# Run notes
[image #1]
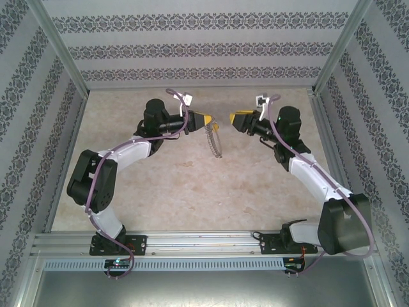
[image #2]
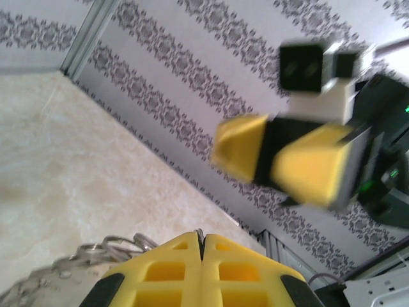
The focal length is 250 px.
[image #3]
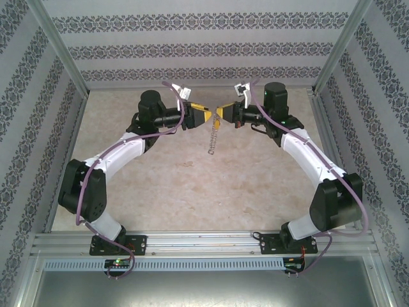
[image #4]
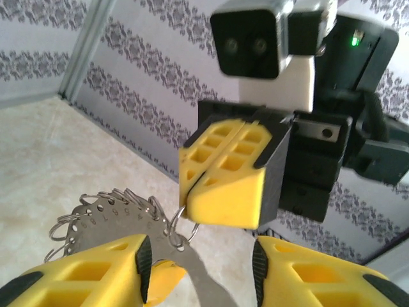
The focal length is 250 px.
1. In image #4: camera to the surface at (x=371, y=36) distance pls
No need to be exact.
about 19 cm
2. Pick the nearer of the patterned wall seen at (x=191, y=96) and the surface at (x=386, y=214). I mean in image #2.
the surface at (x=386, y=214)
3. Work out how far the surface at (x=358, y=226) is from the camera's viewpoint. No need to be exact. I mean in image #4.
about 71 cm
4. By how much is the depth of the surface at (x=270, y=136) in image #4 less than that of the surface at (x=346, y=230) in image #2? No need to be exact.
57 cm
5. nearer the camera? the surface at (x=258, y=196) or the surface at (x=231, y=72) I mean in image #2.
the surface at (x=231, y=72)
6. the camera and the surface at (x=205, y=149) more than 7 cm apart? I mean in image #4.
yes
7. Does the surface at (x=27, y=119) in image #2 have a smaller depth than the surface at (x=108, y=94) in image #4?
yes
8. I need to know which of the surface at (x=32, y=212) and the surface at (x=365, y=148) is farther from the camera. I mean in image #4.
the surface at (x=32, y=212)
